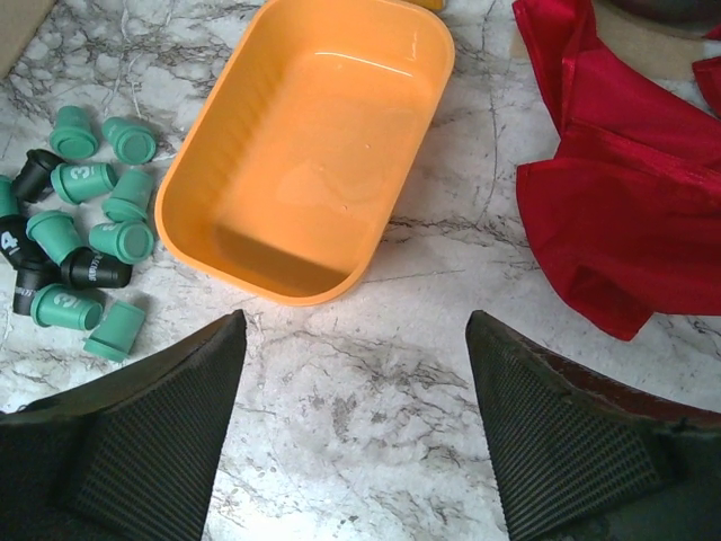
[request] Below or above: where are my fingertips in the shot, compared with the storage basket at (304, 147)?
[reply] below
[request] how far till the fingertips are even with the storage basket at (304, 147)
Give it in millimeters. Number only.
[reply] 246
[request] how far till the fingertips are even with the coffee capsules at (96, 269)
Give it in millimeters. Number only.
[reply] 144
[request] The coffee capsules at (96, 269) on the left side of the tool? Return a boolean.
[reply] true
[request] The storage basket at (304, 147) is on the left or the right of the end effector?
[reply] left
